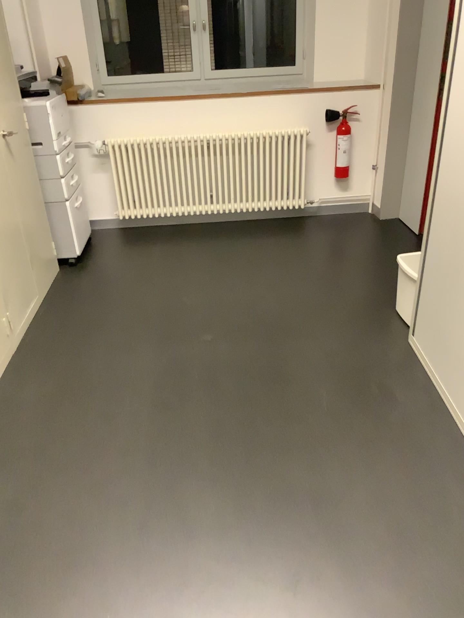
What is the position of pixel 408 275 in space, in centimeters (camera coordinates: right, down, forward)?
(84, -13, 244)

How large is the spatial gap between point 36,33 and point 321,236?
250 centimetres

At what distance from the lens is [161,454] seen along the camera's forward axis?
192 centimetres

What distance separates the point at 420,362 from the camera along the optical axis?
233 cm

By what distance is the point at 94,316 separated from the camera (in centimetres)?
286

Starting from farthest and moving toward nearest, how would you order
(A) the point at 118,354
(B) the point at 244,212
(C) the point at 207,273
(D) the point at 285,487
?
(B) the point at 244,212 → (C) the point at 207,273 → (A) the point at 118,354 → (D) the point at 285,487

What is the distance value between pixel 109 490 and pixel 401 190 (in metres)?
3.08

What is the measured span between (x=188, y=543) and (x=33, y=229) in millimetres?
2063

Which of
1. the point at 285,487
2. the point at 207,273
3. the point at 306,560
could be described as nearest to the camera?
the point at 306,560

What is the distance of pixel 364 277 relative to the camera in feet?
10.4

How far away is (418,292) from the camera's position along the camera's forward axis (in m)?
2.34

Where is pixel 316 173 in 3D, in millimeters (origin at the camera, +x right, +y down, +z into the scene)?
(685, -1028, 4117)

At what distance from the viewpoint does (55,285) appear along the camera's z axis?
10.6 ft

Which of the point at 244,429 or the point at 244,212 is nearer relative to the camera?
the point at 244,429

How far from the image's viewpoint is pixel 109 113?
3.81 metres

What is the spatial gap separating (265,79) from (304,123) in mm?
744

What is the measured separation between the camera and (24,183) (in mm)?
2840

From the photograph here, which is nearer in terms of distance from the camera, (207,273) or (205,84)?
(207,273)

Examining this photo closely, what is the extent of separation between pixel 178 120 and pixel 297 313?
1.93 metres

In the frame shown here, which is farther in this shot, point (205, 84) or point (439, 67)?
point (205, 84)

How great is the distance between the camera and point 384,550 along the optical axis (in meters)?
1.54

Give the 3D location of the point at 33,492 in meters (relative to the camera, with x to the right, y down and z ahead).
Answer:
(-0.68, 0.66, 1.78)

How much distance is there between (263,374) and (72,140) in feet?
7.65
